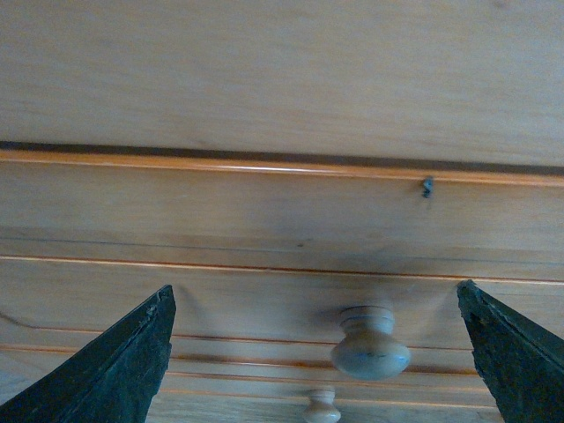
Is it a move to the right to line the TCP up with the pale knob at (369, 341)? yes
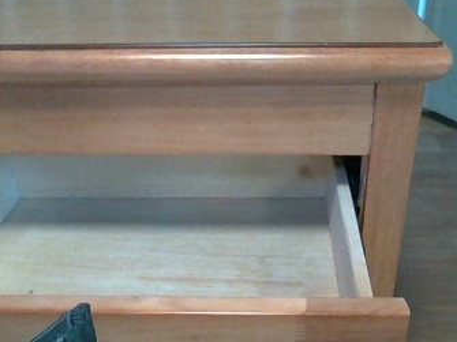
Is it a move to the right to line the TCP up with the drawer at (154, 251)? no
